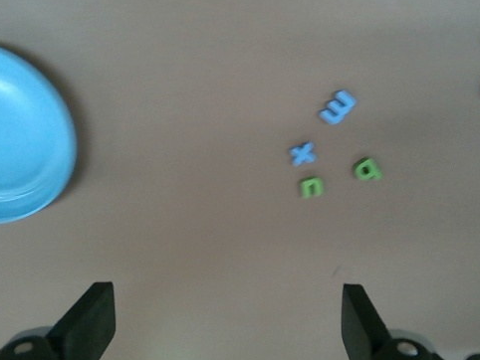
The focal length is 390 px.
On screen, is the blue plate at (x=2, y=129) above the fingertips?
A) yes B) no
A
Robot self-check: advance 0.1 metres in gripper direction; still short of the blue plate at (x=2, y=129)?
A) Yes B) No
A
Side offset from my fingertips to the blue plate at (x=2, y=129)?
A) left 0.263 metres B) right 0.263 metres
A
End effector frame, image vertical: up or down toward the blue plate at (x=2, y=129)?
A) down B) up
B
